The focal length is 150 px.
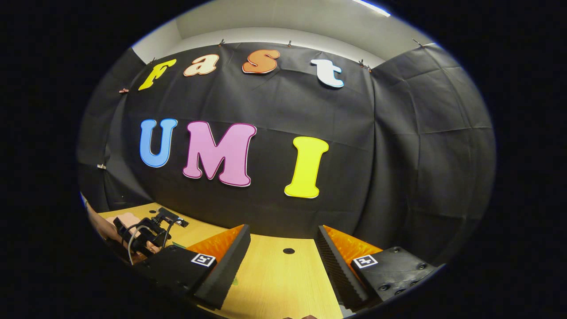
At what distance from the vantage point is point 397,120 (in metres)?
0.51

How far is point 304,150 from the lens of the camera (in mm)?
611

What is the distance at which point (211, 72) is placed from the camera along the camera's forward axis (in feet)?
1.87

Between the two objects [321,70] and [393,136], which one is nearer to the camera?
[393,136]

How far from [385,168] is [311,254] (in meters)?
0.58

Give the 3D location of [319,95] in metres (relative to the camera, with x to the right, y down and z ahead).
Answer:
(0.175, -0.386, 0.618)

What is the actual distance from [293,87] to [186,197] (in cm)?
83.5

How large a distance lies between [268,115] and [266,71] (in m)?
0.31

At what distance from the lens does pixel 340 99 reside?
629mm

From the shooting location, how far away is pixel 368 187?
0.64 m

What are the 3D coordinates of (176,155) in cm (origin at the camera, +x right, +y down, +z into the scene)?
(-53.8, -4.5, 56.2)

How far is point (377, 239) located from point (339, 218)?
0.26 metres

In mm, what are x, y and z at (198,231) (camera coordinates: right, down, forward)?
(-441, 398, 554)

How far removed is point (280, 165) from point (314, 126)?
0.26 meters

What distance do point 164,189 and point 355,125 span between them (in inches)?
43.47

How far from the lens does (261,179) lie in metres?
0.60

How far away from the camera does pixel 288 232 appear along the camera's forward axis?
638 millimetres

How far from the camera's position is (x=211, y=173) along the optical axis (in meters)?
0.58

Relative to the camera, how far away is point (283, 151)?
60.5 centimetres
